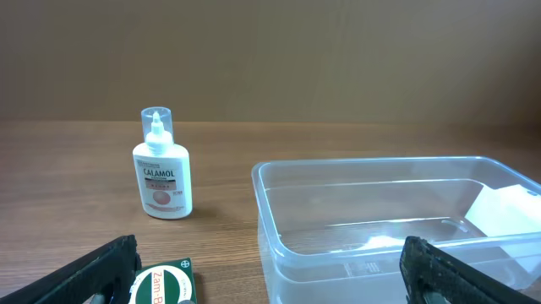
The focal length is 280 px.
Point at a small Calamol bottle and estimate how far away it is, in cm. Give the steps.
Location: (161, 156)
Opposite edges: (135, 168), (188, 158)
Size in the image = √((188 - 135)² + (168 - 158)²) = 54 px
Physical size ≈ 6.1 cm
Distance = focal length · physical size / size in the image = 280 · 6.1 / 54 = 31.6 cm
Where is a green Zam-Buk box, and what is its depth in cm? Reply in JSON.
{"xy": [164, 284], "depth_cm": 23.7}
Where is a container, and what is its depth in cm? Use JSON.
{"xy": [344, 207], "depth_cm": 34.8}
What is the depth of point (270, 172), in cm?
29.6
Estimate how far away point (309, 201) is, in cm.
33.1
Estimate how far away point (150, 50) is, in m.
0.525
